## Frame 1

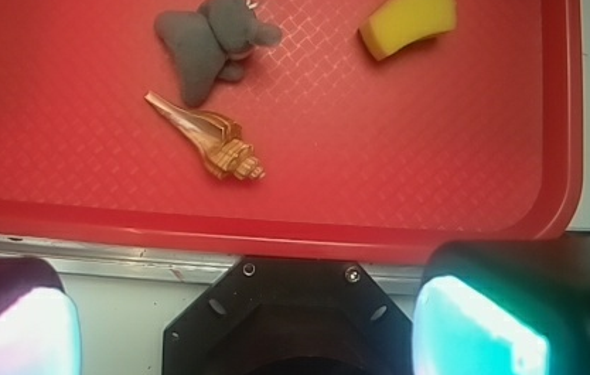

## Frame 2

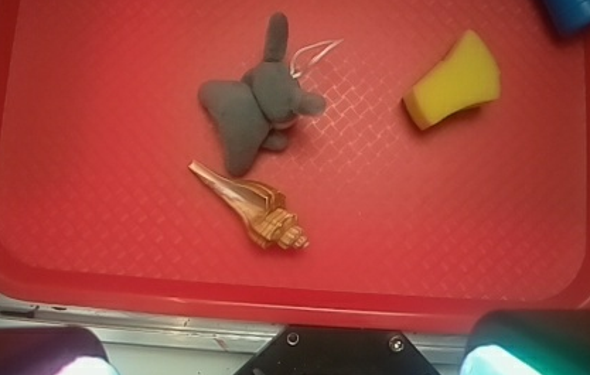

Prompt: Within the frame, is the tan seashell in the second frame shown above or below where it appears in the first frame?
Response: Below.

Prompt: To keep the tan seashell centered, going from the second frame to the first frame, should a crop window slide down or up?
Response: Up.

